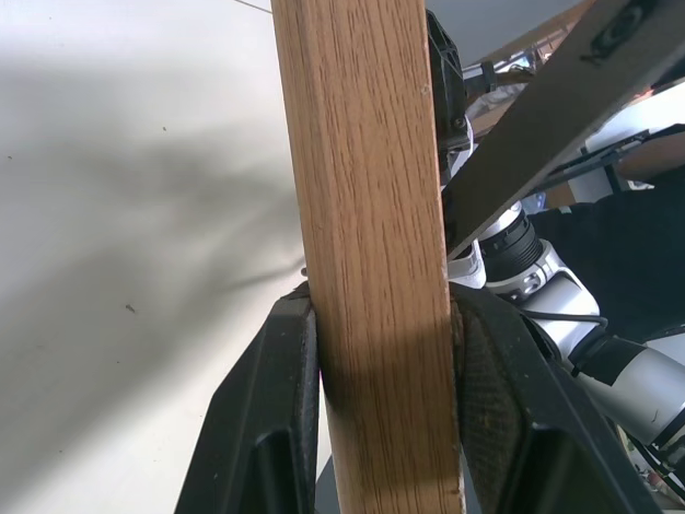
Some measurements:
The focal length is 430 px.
Pixel 46,331 — depth? Reply in plain English.
Answer:
0.172 m.
Which is at less depth: pixel 462,132 or pixel 619,382? Reply in plain English.
Answer:
That's pixel 462,132.
Would you say pixel 82,275 or pixel 37,419 is farther from the camera? Reply in plain English.
Answer:
It's pixel 82,275.
Let me check the distance from pixel 395,430 to pixel 46,331. Reply in plain English.
Answer:
About 0.158 m.
So how much further back is pixel 271,228 than pixel 395,430, then? Reply in plain English.
Answer:
0.237 m more distance.
How far does pixel 82,275 sit from pixel 619,382? Reply in plain English.
Answer:
0.346 m
